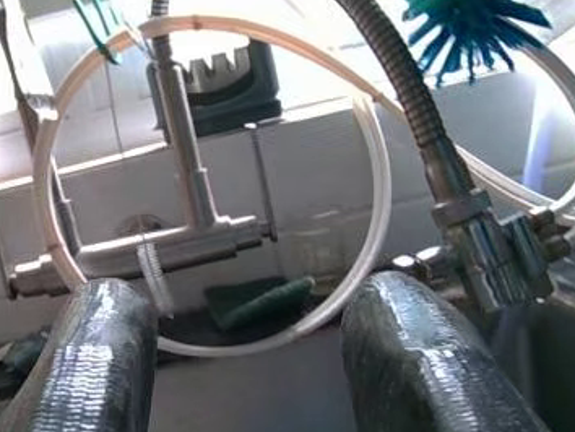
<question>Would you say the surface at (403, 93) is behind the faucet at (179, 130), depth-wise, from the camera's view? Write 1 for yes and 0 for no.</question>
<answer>0</answer>
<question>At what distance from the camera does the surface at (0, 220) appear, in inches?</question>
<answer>16.5 in</answer>
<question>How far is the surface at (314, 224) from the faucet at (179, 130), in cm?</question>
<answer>11.5 cm</answer>
